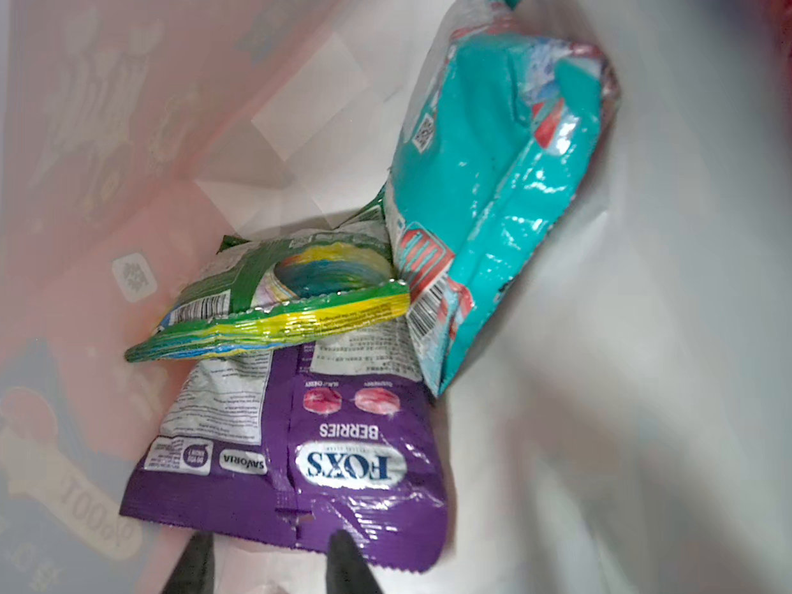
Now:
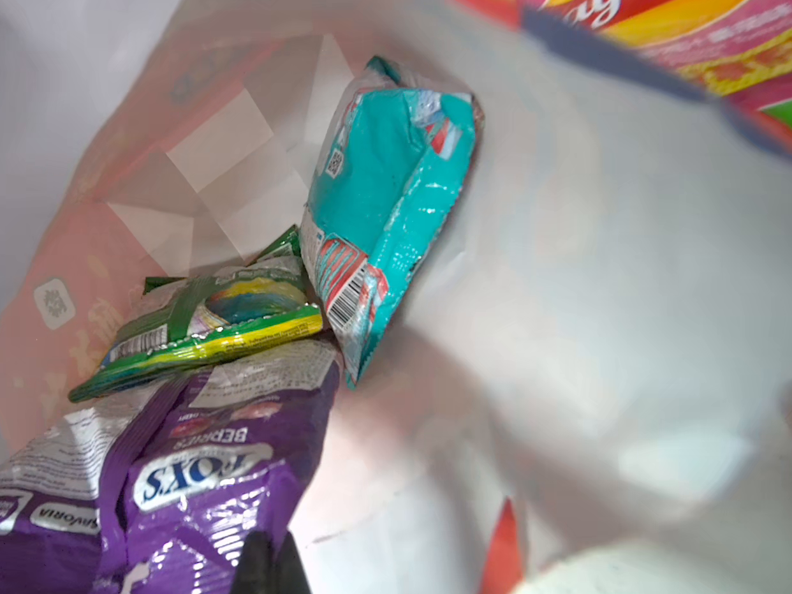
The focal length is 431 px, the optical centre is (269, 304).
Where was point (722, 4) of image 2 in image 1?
out of view
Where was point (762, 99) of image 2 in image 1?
out of view
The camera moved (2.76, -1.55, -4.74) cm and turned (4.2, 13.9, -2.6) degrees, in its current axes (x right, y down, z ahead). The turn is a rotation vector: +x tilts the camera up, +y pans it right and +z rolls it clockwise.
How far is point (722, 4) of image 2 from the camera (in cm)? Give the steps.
Same point in image 1: out of view, so can't triangulate
Estimated depth ≈ 18.4 cm
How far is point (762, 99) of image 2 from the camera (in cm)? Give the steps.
Same point in image 1: out of view, so can't triangulate
Estimated depth ≈ 15.3 cm
